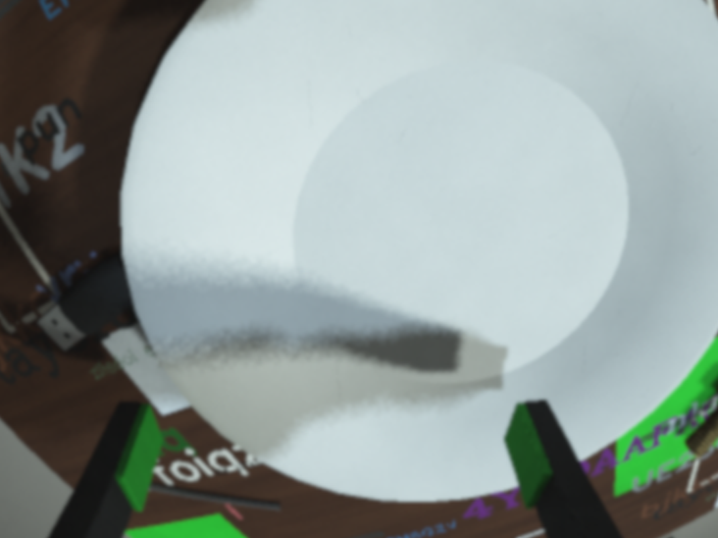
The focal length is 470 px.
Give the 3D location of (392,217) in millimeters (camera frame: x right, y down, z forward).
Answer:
(8, -12, 108)

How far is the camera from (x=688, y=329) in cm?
11.3

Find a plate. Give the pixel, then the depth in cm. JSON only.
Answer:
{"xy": [439, 202], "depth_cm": 10.7}

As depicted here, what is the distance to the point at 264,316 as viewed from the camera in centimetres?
11.2

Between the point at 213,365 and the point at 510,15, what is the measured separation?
10.3 centimetres

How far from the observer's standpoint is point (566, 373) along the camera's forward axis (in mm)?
129

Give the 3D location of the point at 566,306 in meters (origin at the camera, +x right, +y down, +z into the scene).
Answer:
(0.058, 0.010, 0.123)

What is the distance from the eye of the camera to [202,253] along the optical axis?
0.10 metres

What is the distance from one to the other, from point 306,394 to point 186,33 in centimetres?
9.2

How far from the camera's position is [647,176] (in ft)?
0.34

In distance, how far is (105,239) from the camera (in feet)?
0.36

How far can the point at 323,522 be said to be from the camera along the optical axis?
170 millimetres

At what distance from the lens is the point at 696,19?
0.234 feet

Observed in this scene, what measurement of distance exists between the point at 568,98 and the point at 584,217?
0.101 feet

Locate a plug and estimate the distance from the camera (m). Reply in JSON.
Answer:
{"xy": [90, 302], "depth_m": 0.107}
